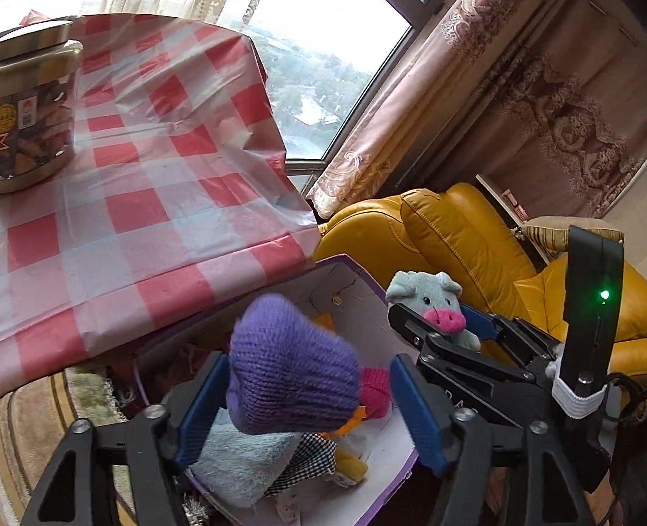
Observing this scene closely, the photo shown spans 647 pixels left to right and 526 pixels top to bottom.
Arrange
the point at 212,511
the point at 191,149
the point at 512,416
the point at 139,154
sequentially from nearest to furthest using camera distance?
the point at 512,416 < the point at 212,511 < the point at 139,154 < the point at 191,149

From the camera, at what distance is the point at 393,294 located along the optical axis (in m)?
0.194

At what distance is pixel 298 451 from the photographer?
0.223 metres

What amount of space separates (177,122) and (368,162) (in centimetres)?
90.9

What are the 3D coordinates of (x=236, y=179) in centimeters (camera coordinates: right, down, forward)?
(-10.5, -10.4, 32.4)

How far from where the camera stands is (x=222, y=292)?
0.732 ft

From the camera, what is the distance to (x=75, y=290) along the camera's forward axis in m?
0.148

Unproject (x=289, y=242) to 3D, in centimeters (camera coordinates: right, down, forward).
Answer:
(-3.6, -2.2, 29.7)

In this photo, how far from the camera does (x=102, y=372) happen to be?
0.144 m

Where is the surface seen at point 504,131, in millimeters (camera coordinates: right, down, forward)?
(1065, -786, 1264)

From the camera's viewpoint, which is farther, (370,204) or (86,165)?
(370,204)

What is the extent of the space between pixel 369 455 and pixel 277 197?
1.164 feet

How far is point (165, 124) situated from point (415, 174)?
1.565 metres

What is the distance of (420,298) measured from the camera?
192 millimetres

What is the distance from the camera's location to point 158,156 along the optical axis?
286mm

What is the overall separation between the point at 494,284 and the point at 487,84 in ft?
4.465

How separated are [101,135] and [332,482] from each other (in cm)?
54.1

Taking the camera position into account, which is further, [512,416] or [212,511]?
[212,511]

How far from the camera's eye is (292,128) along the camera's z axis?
1330 millimetres

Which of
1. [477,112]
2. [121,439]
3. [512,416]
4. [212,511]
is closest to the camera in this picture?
[121,439]

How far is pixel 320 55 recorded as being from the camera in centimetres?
100.0

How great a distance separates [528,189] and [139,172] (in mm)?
1945

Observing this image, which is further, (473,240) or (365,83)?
(365,83)
